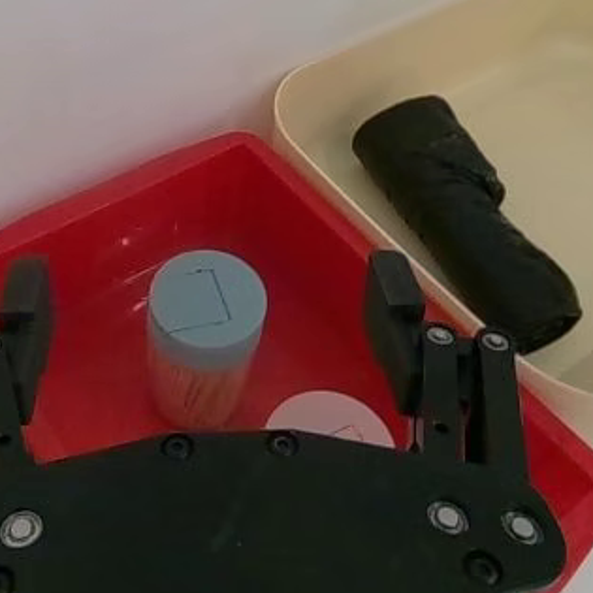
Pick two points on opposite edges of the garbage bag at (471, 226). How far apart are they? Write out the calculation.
Actual span ≈ 16.9 cm
Edges: (387, 110), (555, 341)
Apparent span = sqrt((555 - 387)^2 + (341 - 110)^2) = 286 px
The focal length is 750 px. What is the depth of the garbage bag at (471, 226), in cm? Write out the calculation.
Depth = focal length * actual span / apparent span = 750 * 16.9 / 286 = 44.3 cm
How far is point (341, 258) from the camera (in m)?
0.364
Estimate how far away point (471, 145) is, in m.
0.450
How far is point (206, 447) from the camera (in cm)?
11.1
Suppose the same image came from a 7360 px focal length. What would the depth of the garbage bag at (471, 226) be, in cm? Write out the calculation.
Depth = focal length * actual span / apparent span = 7360 * 16.9 / 286 = 434.9 cm
